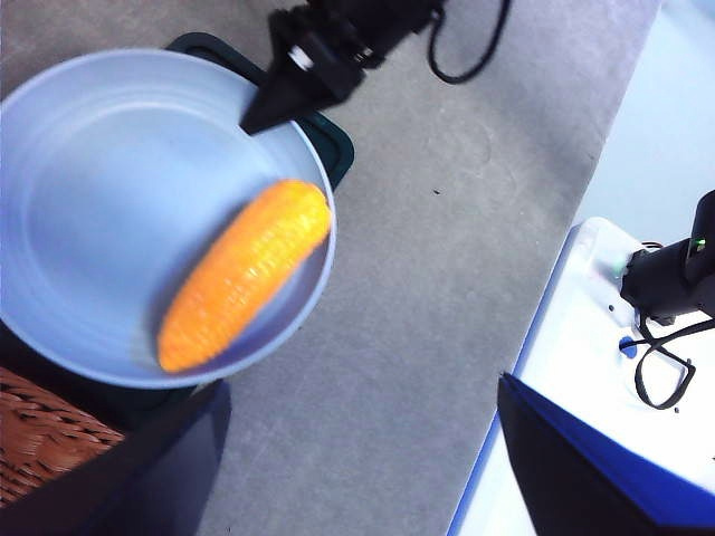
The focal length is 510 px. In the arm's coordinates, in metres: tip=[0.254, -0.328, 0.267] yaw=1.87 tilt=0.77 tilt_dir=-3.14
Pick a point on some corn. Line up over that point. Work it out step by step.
Corn: pixel (245, 275)
Going straight down, the gripper lands at: (271, 439)
Offset right in the image ≈ -0.028 m
Offset up in the image ≈ 0.087 m
Image right, in the arm's axes = (cos(yaw), sin(yaw)) = (cos(1.87), sin(1.87)) = (-0.295, 0.956)
Image up, in the arm's axes = (-sin(yaw), cos(yaw)) = (-0.956, -0.295)
Move = offset right × image right + offset up × image up = -0.028 × (-0.295, 0.956) + 0.087 × (-0.956, -0.295) = (-0.075, -0.052) m
Target = tip + move = (0.254, -0.328) + (-0.075, -0.052) = (0.179, -0.380) m
Length of the move = √((-0.075)² + (-0.052)²) = 0.091 m
Lined up to begin with (within 0.02 m)? 0.091 ≥ 0.02, so no
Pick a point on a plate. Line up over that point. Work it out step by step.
Plate: pixel (102, 200)
Going straight down, the gripper lands at: (271, 439)
Offset right in the image ≈ -0.113 m
Offset up in the image ≈ 0.132 m
Image right, in the arm's axes = (cos(yaw), sin(yaw)) = (cos(1.87), sin(1.87)) = (-0.295, 0.956)
Image up, in the arm's axes = (-sin(yaw), cos(yaw)) = (-0.956, -0.295)
Move = offset right × image right + offset up × image up = -0.113 × (-0.295, 0.956) + 0.132 × (-0.956, -0.295) = (-0.093, -0.147) m
Target = tip + move = (0.254, -0.328) + (-0.093, -0.147) = (0.161, -0.475) m
Length of the move = √((-0.093)² + (-0.147)²) = 0.174 m
Lined up to begin with (within 0.02 m)? 0.174 ≥ 0.02, so no
